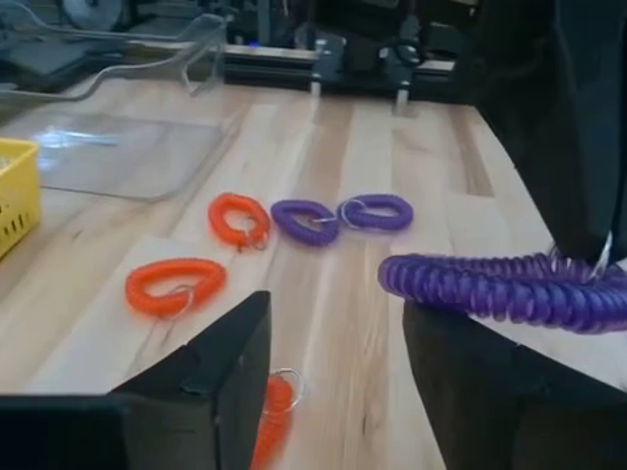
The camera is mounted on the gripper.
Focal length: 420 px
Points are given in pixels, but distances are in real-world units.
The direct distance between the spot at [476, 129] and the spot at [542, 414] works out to 19.0 inches.
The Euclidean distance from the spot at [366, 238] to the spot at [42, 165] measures 11.8 inches.
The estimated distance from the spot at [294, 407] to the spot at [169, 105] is 9.2 inches.
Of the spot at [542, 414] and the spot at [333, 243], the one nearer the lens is the spot at [542, 414].
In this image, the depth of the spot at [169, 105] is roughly 12.4 inches.
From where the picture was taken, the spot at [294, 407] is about 8.2 inches away.
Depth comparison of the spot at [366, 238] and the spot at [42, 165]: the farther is the spot at [42, 165].
